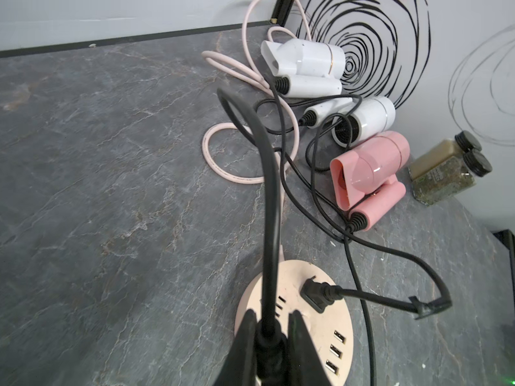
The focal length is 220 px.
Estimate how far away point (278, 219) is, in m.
0.07
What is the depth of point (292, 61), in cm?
37.4
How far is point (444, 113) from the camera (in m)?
0.46
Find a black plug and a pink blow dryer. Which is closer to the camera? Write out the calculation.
Black plug: pixel (319, 294), depth ~ 19.2 cm
Pink blow dryer: pixel (364, 169), depth ~ 29.3 cm
Comparison: 19.2 < 29.3
Closer to the camera: black plug
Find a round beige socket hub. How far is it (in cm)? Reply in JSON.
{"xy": [330, 326], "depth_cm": 20.3}
